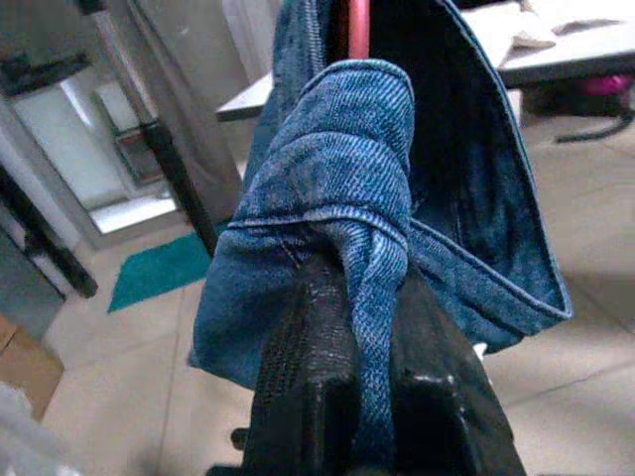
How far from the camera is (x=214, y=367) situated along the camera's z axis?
0.135 metres

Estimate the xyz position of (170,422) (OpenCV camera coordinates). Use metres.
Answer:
(-0.374, 0.459, 1.010)

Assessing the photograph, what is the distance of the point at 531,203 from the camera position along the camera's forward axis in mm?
140

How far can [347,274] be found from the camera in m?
0.069

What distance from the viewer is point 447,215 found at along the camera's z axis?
0.509 feet

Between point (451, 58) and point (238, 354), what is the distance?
0.381 ft

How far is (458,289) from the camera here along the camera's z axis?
4.74 inches

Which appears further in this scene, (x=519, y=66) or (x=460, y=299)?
(x=519, y=66)

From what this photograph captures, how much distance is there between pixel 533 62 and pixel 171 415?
106.3 cm

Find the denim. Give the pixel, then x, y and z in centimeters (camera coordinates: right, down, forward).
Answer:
(348,198), at (0.5, -0.7, 7.4)

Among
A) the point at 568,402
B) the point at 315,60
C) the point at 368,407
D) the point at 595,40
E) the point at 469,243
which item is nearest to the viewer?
the point at 368,407

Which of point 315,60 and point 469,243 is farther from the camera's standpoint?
point 469,243

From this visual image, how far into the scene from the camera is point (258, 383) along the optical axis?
0.062 metres

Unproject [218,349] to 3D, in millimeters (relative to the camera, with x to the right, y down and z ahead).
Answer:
(-32, 35, 128)

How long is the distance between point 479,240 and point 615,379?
914mm

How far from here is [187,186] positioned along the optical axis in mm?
549

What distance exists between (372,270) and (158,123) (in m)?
0.489

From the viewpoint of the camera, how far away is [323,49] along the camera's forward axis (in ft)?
0.350
